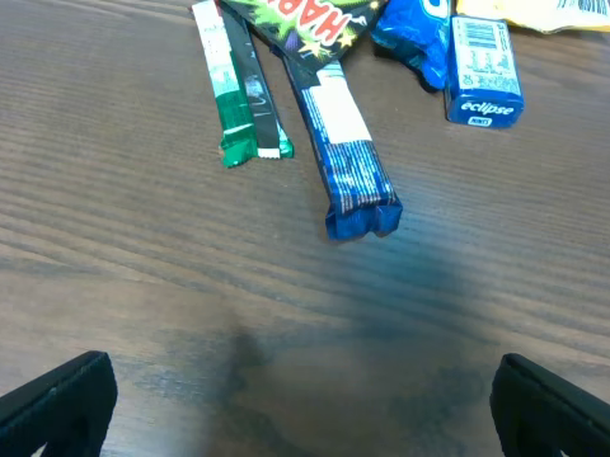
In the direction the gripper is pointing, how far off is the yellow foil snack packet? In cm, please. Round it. 24 cm
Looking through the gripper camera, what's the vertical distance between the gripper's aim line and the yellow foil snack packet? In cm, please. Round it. 8 cm up
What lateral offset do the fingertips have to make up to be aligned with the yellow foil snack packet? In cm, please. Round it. 18 cm right
